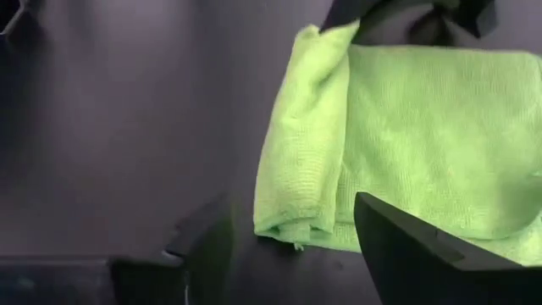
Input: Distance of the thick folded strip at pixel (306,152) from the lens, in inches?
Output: About 5.8 in.
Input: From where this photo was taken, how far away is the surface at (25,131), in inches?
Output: About 7.9 in.
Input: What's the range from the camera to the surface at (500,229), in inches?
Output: About 6.2 in.
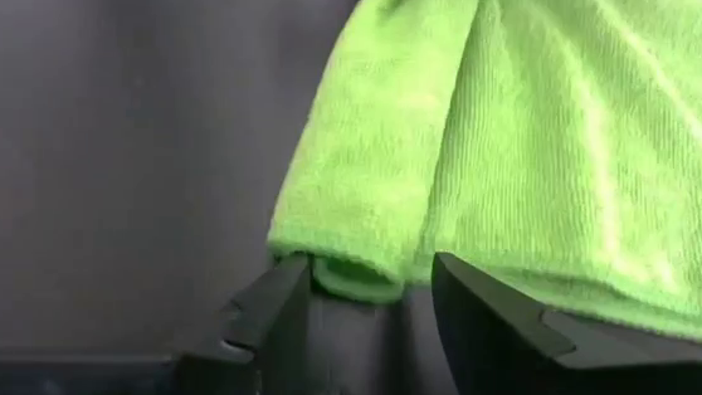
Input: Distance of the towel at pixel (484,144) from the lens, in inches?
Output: About 6.1 in.
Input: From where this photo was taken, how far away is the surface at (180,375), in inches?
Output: About 1.4 in.
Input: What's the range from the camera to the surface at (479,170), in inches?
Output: About 6.0 in.
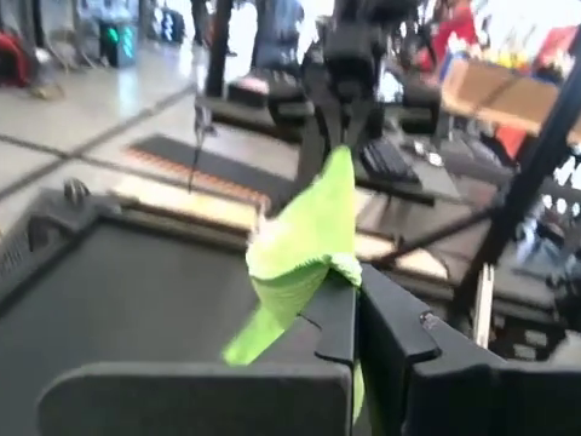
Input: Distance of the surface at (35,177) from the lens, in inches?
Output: About 97.1 in.
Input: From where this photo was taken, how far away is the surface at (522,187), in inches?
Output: About 25.6 in.
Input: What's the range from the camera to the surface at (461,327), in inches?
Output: About 27.6 in.
